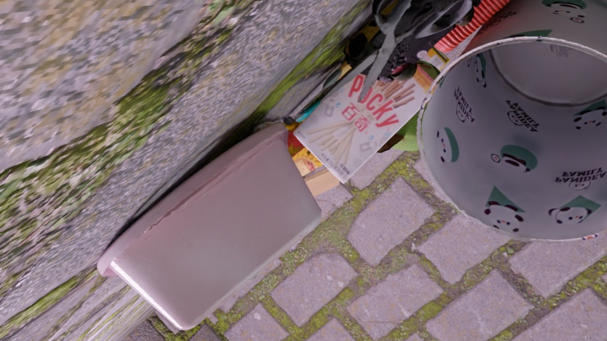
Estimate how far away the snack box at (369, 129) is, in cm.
77.0
